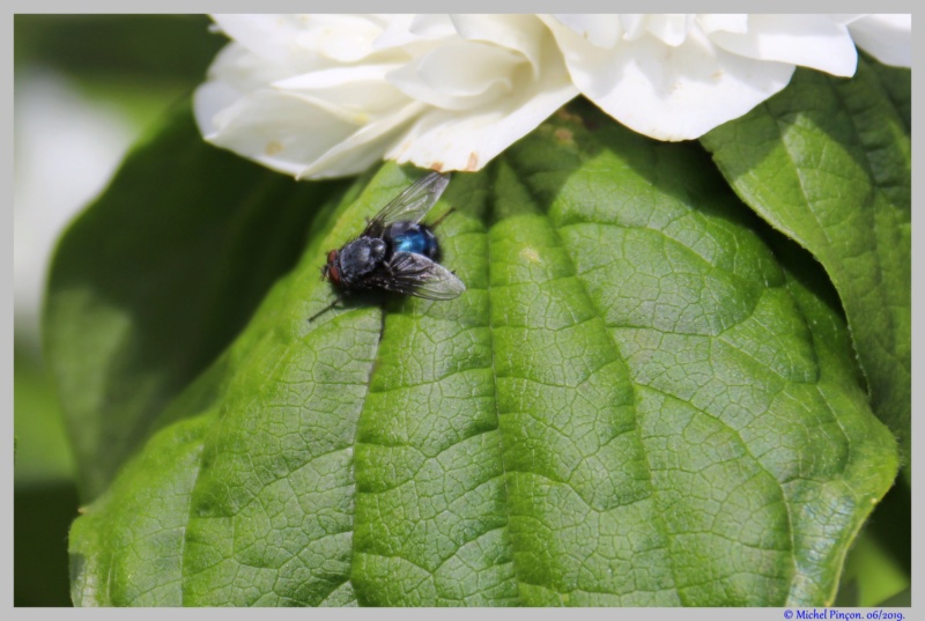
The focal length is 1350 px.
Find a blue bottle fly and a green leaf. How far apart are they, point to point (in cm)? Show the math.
Blue bottle fly: pixel (397, 250), depth ≈ 12.7 cm
Green leaf: pixel (516, 408), depth ≈ 11.3 cm
Difference in the image plane ≈ 1.7 cm
Depth difference = 12.7 − 11.3 = 1.4 cm
Straight-line distance = √(difference in the image plane² + depth difference²) = √(1.7² + 1.4²) = 2.2 cm
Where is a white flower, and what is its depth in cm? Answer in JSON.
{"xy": [502, 79], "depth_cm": 12.1}
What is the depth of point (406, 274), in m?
0.121
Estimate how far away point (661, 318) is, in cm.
11.3
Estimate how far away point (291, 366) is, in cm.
11.7
